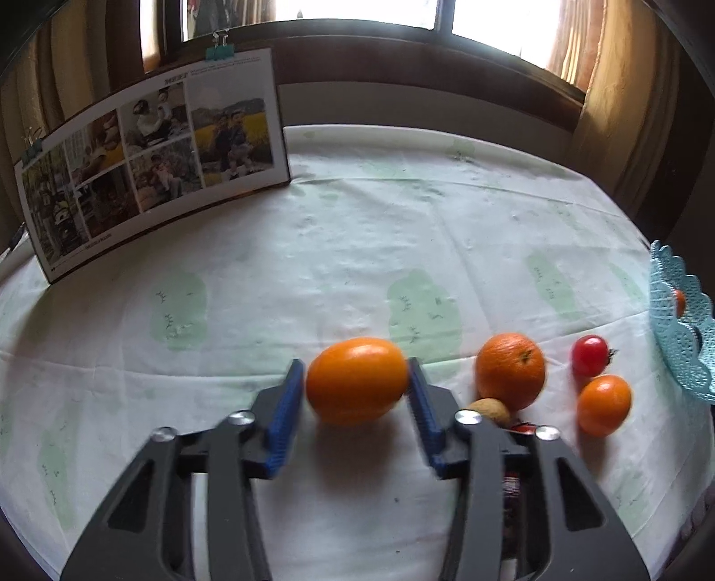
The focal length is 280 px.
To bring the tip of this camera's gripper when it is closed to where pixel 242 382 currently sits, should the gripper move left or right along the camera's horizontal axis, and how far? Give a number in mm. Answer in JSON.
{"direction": "left", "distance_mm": 56}

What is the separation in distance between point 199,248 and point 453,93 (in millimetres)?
643

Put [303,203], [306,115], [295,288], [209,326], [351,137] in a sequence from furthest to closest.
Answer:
[306,115]
[351,137]
[303,203]
[295,288]
[209,326]

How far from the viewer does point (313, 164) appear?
0.268 metres

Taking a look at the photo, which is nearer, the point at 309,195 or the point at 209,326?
the point at 209,326

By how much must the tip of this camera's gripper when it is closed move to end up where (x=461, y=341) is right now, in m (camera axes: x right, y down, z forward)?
(0.061, -0.009, 0.017)

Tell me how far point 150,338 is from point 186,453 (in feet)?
0.354

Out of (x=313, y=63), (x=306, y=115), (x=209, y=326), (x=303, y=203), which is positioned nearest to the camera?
(x=209, y=326)

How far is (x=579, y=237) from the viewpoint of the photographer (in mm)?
232

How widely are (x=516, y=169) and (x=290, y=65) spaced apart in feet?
1.600

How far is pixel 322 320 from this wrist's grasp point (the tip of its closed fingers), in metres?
0.034

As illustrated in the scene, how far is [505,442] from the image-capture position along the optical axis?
0.214 feet

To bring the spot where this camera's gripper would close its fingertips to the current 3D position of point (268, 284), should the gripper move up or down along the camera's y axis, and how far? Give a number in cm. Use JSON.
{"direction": "up", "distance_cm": 4.2}

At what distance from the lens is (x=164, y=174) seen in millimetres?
182

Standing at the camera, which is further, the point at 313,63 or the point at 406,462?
the point at 313,63

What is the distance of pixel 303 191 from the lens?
0.235 meters

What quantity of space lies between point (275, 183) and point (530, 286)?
0.782ft

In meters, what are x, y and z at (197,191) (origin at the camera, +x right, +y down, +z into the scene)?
(-0.142, -0.093, 0.206)

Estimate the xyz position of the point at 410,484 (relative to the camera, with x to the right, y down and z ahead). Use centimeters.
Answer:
(2.5, 8.3, 9.9)

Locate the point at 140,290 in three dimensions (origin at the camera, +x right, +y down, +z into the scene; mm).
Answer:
(-156, -4, 157)

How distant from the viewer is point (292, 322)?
0.150m

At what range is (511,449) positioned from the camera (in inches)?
2.46

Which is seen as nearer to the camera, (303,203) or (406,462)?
(406,462)

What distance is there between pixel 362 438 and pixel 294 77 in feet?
2.084

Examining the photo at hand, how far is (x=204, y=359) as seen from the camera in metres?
0.131

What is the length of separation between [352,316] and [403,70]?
1.962ft

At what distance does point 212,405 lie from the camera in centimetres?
11.6
